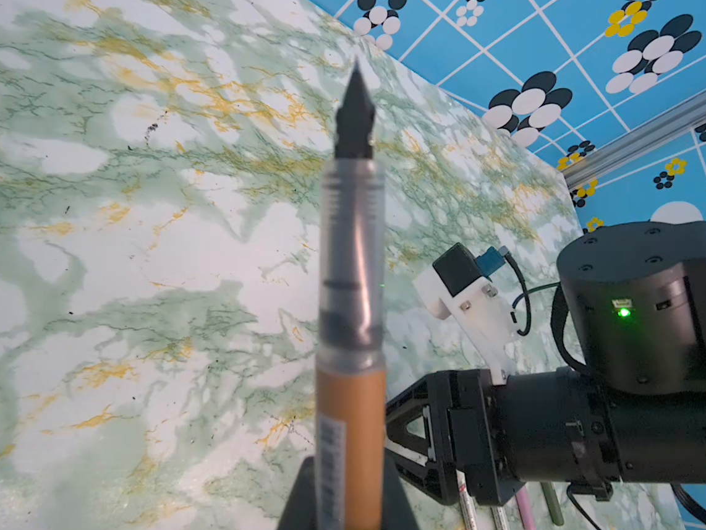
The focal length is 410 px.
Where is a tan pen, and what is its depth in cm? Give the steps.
Location: (353, 504)
Edges: (316, 352), (381, 352)
Apparent span = 381 − 316 = 65 px
Real span ≈ 1.0 cm
Depth = focal length × real span ÷ apparent span = 410 × 1.0 ÷ 65 = 6.3 cm
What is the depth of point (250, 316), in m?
0.294
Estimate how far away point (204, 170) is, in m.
0.315
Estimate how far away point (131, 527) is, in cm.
20.9
